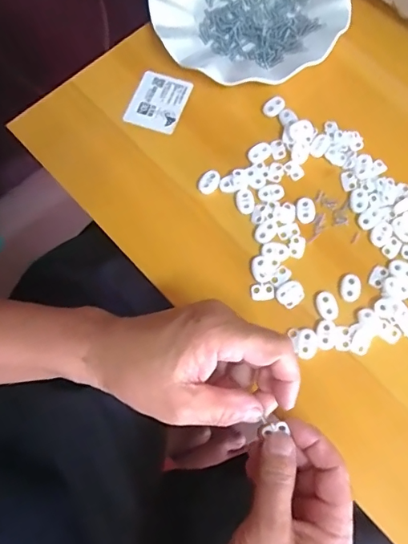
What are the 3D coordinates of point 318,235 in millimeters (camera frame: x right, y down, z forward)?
(98, -31, 399)

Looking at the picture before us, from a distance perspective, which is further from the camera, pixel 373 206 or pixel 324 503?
pixel 373 206

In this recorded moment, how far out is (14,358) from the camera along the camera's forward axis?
0.322 meters

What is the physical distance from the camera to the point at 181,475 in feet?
1.591

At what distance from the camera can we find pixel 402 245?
1.273 ft

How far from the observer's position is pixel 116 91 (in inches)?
17.89

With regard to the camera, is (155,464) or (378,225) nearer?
(378,225)

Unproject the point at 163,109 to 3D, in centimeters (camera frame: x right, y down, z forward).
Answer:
(-3.7, -15.2, 44.8)

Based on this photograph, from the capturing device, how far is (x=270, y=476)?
307mm

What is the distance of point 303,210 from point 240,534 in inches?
9.73

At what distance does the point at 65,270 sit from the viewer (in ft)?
1.647

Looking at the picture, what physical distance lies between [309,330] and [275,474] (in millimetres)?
114

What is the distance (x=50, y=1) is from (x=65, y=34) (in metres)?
0.063

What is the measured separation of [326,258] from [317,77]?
0.668 feet

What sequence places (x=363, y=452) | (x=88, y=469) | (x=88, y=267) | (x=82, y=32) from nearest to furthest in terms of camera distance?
(x=363, y=452)
(x=88, y=469)
(x=88, y=267)
(x=82, y=32)

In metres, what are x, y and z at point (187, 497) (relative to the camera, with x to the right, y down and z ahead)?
(-0.014, 0.216, 0.470)

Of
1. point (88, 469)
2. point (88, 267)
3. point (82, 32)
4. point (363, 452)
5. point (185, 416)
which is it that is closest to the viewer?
point (185, 416)

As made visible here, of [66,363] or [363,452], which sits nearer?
[66,363]

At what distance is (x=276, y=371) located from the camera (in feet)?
0.986

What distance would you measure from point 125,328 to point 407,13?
0.401m

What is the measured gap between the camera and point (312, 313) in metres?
0.379

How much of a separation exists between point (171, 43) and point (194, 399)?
1.079 feet

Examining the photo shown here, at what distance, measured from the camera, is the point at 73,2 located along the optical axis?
2.276ft
